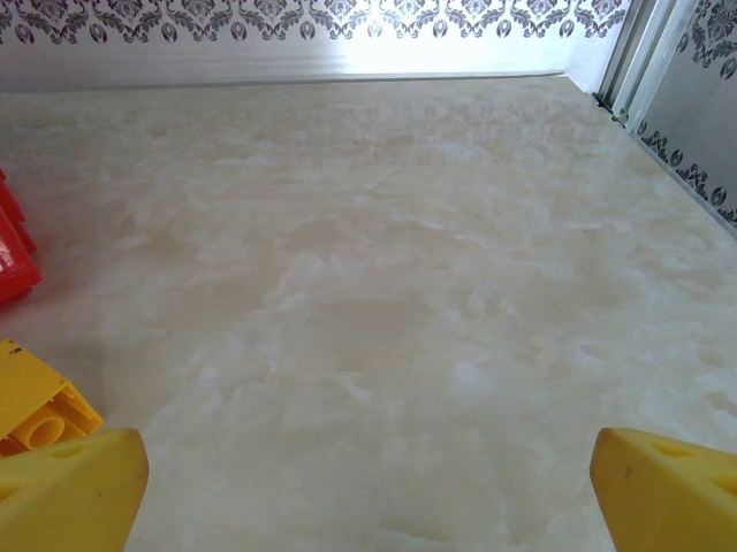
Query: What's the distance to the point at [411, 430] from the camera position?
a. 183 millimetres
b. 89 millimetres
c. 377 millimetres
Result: a
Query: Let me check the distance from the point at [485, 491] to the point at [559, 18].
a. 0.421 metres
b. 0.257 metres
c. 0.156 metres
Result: a
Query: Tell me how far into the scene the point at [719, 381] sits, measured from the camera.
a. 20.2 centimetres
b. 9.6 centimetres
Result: a
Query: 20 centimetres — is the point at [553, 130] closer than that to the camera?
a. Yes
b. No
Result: b
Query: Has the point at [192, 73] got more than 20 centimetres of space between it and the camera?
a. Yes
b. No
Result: a
